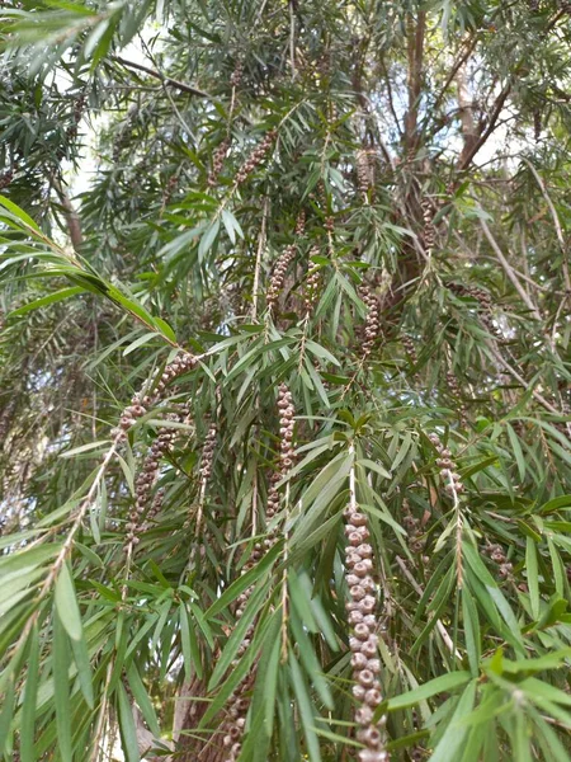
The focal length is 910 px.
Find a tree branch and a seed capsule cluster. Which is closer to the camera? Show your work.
Tree branch: pixel (165, 79), depth ≈ 131.5 cm
Seed capsule cluster: pixel (364, 635), depth ≈ 51.6 cm
Compare the depths: 51.6 < 131.5
Answer: seed capsule cluster
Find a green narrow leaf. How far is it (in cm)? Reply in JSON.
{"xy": [532, 577], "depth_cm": 63.4}
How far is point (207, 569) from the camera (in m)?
0.881
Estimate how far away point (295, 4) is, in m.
1.378
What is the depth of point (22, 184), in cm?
124.1
